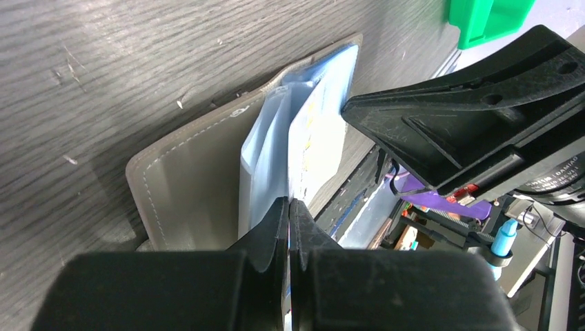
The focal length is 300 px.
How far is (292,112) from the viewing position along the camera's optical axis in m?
0.14

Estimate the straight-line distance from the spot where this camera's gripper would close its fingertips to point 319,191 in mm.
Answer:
105

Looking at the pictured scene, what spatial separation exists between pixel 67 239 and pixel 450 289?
0.10 m

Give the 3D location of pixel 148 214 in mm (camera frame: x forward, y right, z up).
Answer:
(101, -49, -16)

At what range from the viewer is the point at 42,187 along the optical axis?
2.90 inches

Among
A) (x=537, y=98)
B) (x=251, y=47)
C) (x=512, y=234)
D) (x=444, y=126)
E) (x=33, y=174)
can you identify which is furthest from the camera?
(x=512, y=234)

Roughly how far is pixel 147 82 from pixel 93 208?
4.1 cm

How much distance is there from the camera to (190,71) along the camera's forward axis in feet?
0.31

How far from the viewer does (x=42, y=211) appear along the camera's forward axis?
76 mm

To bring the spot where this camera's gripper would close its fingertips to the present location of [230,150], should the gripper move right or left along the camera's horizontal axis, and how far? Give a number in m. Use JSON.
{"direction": "left", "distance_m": 0.022}

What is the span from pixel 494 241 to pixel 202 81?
2.612 ft

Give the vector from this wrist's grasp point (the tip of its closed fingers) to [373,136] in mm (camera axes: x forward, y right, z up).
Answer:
(43, 56, 37)

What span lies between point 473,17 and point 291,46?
293 millimetres

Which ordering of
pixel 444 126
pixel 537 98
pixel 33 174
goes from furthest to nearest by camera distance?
pixel 444 126 → pixel 537 98 → pixel 33 174

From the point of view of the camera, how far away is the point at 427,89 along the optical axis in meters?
0.18

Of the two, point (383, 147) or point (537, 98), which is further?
point (383, 147)

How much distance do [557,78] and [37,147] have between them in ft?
0.68

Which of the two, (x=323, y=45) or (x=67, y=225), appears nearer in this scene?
(x=67, y=225)

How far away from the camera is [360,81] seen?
0.22 m

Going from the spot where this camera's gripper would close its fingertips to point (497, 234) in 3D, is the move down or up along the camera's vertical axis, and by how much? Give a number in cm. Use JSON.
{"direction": "down", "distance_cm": 13.7}

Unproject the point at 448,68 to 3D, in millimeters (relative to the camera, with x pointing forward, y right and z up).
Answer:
(574, 303, 190)

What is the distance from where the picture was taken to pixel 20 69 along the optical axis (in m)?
0.06

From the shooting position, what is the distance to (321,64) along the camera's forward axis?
14.9 cm

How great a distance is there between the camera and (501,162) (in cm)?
16.8

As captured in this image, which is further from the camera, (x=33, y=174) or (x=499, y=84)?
(x=499, y=84)

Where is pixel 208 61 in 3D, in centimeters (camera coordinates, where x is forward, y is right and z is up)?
(9.9, -2.8, 3.5)

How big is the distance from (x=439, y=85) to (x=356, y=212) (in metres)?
0.25
